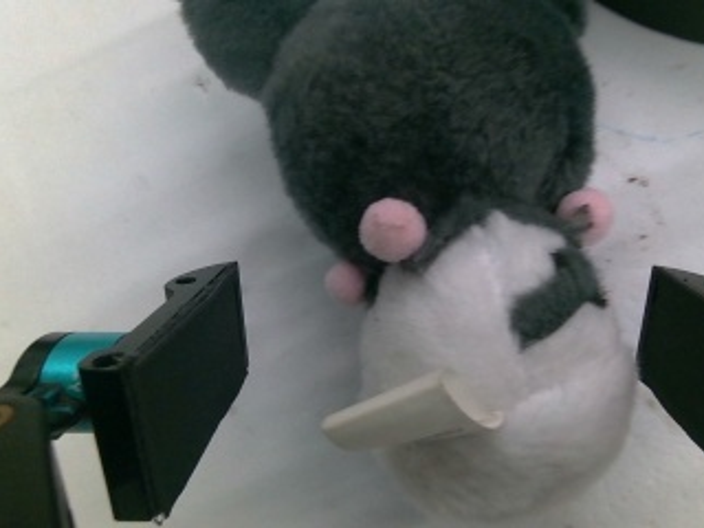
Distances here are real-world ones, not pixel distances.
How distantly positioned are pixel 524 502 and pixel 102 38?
0.162 meters

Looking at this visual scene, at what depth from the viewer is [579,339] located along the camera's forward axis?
0.220 feet

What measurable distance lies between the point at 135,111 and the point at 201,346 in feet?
0.300

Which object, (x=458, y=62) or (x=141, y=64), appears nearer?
(x=458, y=62)

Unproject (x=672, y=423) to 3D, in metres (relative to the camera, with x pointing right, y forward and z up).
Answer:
(0.078, 0.109, -0.039)

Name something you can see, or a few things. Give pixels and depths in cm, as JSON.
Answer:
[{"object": "plush toy", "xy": [456, 251], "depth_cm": 7.1}]

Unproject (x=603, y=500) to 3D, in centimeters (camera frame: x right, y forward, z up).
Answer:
(6.1, 11.0, -5.8)

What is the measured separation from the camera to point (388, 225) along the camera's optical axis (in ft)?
0.232

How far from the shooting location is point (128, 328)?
136 mm

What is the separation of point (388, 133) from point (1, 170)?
0.131 meters

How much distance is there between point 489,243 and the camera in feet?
0.232

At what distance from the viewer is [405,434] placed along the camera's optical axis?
0.195 feet

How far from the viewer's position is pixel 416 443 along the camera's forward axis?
2.71 inches

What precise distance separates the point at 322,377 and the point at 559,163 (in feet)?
0.258

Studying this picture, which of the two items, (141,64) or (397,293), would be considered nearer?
(397,293)

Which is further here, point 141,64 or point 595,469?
point 141,64

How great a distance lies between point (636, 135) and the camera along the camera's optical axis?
11.7cm

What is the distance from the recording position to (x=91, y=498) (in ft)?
0.434
